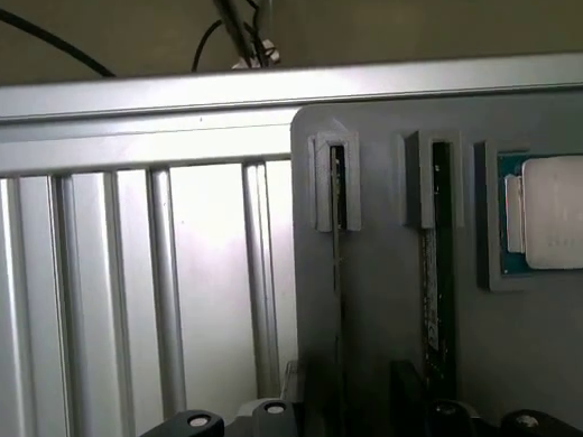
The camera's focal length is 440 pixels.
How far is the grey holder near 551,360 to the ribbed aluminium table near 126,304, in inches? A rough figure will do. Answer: They're about 7in apart.
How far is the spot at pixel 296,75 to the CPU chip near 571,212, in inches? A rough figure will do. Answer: They're about 5in apart.
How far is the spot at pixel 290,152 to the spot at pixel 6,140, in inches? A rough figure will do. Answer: They're about 5in apart.
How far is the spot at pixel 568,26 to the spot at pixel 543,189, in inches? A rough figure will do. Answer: They're about 44in apart.
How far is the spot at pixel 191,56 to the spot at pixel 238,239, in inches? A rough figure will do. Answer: They're about 37in apart.
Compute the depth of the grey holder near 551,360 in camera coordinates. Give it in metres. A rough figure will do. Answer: 0.17m, roughly.
